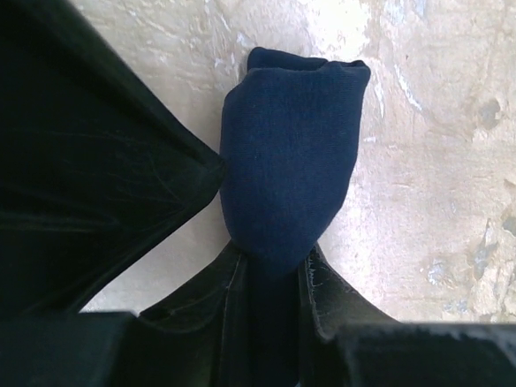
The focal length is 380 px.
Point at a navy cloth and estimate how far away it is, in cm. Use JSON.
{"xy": [292, 108], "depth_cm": 10.6}
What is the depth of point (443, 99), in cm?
16.3
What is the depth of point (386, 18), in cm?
15.0
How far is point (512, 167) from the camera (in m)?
0.18
